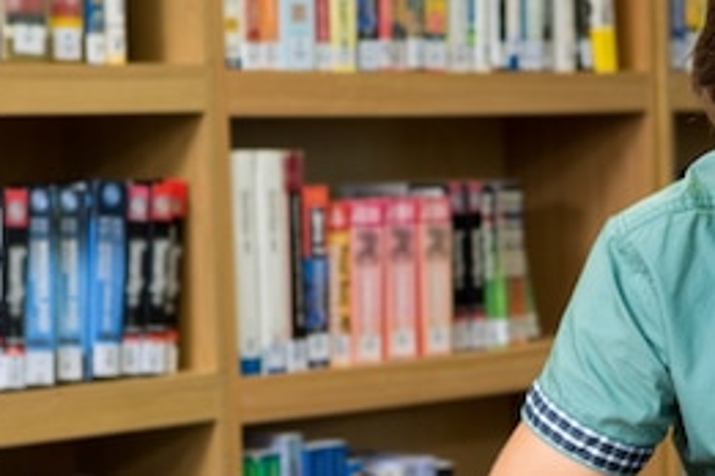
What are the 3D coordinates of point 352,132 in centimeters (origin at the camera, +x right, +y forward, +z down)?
(-1, 314, -16)

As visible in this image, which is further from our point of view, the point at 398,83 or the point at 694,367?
the point at 398,83

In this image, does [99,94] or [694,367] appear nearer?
[694,367]

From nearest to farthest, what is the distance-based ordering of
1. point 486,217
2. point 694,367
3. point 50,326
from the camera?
point 694,367 → point 50,326 → point 486,217

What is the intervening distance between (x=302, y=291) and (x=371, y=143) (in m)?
0.49

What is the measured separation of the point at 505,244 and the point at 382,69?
353 mm

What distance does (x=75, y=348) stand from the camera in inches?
100

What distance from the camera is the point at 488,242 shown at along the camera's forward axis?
2974 millimetres

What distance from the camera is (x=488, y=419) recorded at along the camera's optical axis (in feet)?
10.9

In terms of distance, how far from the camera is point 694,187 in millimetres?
1824

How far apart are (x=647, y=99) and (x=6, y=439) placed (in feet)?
3.73

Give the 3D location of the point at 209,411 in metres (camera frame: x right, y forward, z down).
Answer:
(-0.19, 2.62, 0.22)

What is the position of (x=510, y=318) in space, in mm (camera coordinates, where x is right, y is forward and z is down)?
(222, 2994, 117)

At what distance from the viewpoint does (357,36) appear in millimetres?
2792

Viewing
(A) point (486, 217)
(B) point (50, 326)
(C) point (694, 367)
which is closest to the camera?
(C) point (694, 367)

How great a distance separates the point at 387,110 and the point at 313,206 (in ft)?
0.53

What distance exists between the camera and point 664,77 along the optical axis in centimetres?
307

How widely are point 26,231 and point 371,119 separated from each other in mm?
831

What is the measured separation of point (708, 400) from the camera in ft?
5.89

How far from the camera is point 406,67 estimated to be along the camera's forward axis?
9.31 feet

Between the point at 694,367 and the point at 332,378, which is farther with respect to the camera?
the point at 332,378

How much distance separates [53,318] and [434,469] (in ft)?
2.20

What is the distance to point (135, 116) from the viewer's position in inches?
107
